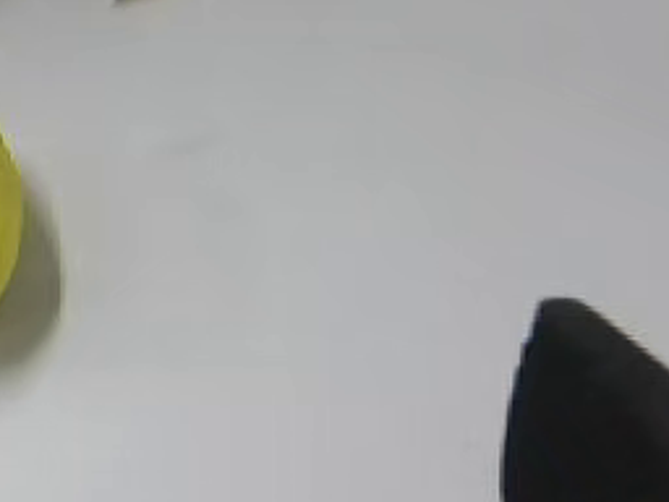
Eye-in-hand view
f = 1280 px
Tell me how far into the scene the surface at <367, 309> sits, measured from the camera. roughly 38.4 centimetres
Tell me how far into the scene the surface at <218, 338> sits, measured from the camera. roughly 38.0 centimetres
Tell me how far into the scene the surface at <278, 163> sits, measured from the camera. roughly 41.3 centimetres
Tell me how far into the scene the surface at <555, 205> sits, measured from the camera. roughly 40.5 centimetres
Tell me how far into the scene the surface at <77, 362> sits, measured from the camera. roughly 37.6 centimetres
Tell me how far into the scene the surface at <359, 432> sits, measured from the camera. roughly 36.4 centimetres
